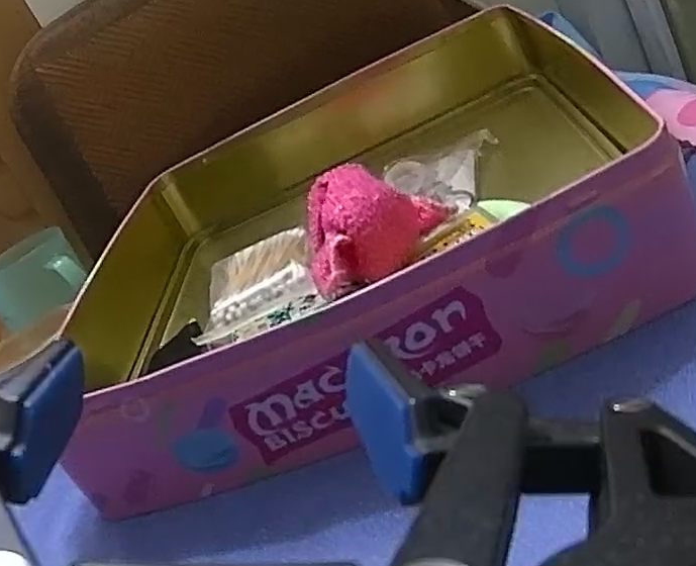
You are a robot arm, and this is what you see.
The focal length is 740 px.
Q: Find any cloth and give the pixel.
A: [359, 226]
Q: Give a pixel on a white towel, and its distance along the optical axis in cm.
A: The camera can't see the white towel from here.
